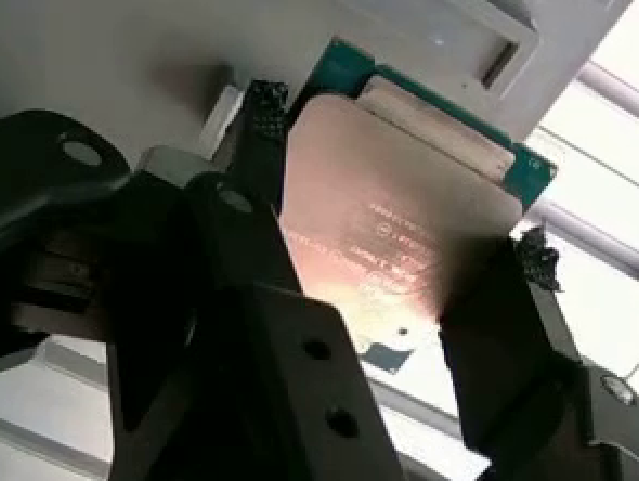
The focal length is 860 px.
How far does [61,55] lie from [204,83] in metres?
0.04

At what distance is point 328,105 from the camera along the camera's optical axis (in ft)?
0.45

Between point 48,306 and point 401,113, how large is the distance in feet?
0.21

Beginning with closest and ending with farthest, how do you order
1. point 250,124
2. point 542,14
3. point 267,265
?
point 267,265
point 250,124
point 542,14

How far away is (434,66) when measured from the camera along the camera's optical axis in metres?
0.21

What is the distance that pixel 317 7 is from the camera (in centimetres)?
20.8

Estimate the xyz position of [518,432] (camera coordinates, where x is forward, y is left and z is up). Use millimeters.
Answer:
(125, -29, -28)

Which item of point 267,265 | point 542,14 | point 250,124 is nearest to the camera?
point 267,265

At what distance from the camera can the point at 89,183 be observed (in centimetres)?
10.3

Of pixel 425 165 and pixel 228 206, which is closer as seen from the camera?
pixel 228 206

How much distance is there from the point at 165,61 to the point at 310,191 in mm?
90

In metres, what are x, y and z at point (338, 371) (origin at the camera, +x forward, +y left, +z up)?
(0.084, -0.002, -0.013)

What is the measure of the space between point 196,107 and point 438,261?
0.318 feet

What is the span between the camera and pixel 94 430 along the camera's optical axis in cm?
29.0

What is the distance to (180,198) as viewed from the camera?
11.1 cm

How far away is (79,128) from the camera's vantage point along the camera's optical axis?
0.365 ft

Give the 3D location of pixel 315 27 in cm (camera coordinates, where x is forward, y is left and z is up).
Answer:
(21.1, 0.1, 5.2)

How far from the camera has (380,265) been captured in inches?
5.94

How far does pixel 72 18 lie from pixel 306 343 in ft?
0.50

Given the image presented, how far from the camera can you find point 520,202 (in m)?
0.15

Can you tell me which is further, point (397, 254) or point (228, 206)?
point (397, 254)

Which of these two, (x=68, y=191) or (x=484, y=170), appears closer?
(x=68, y=191)

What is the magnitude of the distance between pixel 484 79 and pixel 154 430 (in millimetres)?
140
